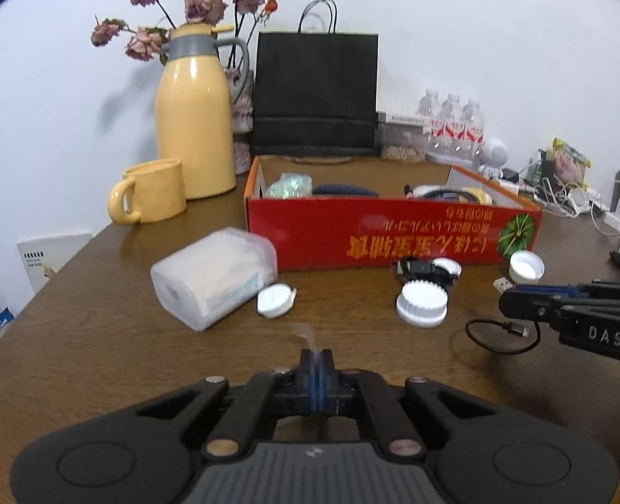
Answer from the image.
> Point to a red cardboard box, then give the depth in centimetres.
column 393, row 237, 27.5 cm
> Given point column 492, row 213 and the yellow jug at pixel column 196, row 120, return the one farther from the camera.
yellow jug at pixel column 196, row 120
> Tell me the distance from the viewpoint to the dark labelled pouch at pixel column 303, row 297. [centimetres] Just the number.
No dark labelled pouch visible.
